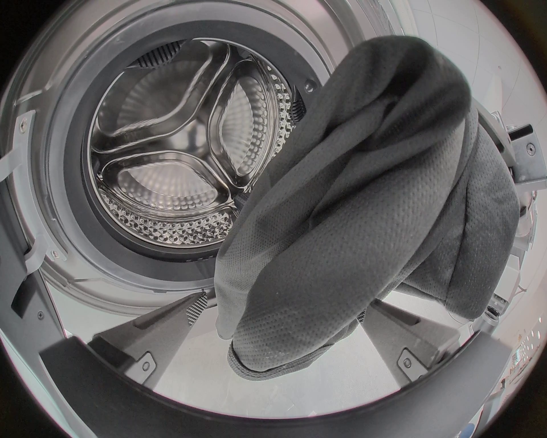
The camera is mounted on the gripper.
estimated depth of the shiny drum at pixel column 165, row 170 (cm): 32.2
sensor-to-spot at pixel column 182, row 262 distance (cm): 21.3
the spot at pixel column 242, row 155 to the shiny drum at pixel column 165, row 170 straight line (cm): 22.4
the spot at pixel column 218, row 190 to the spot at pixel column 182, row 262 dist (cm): 29.0
